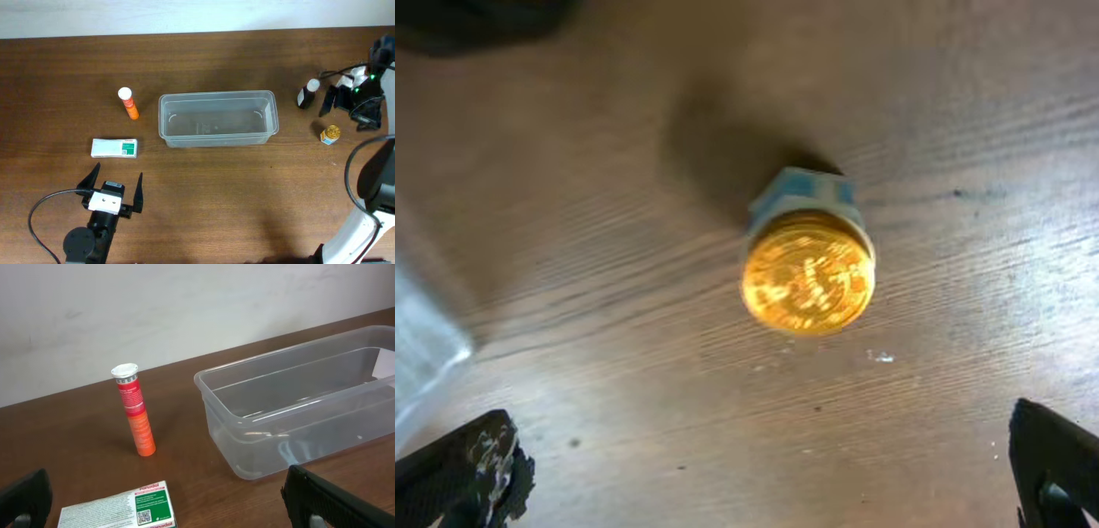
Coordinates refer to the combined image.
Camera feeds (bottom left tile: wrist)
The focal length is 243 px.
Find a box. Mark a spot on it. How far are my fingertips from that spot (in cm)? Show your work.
Where the fingertips would meet: at (167, 479), depth ≈ 9.5 cm
Box: at (118, 509), depth ≈ 25.2 cm
Forward = object depth - fingertip depth = 25.2 - 9.5 = 15.7 cm
Right of the fingertips ≈ -5.3 cm
Down from the fingertips ≈ 8.7 cm
Distance = √(forward² + right² + down²) = √(15.7² + (-5.3)² + 8.7²) = 18.7 cm
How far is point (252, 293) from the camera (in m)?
0.623
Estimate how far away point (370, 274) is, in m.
0.677
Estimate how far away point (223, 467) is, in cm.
31.6
